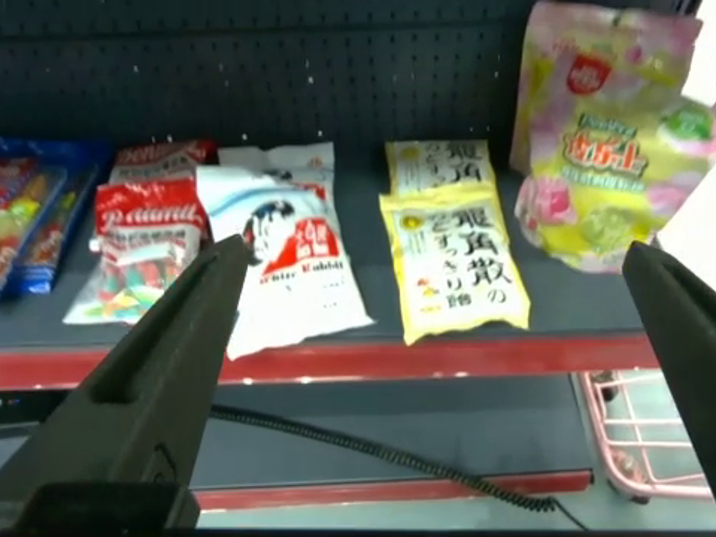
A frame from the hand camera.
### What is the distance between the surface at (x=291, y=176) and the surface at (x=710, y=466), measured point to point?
0.515m

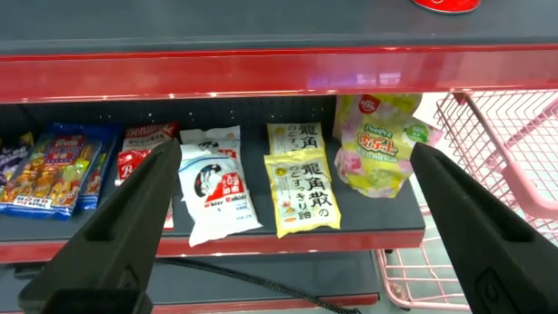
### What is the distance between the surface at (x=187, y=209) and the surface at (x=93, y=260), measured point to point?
0.504m

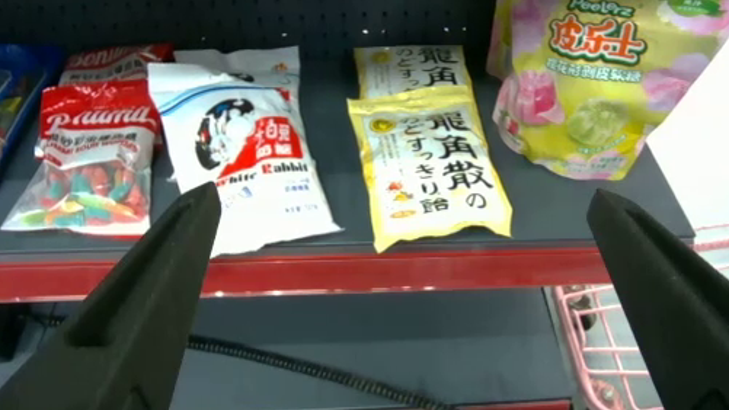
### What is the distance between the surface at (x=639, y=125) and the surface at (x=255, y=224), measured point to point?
0.331m

